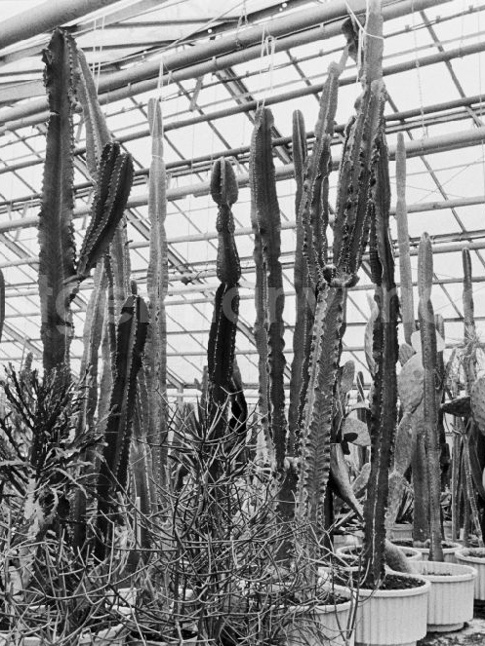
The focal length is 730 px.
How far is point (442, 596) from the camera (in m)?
2.512
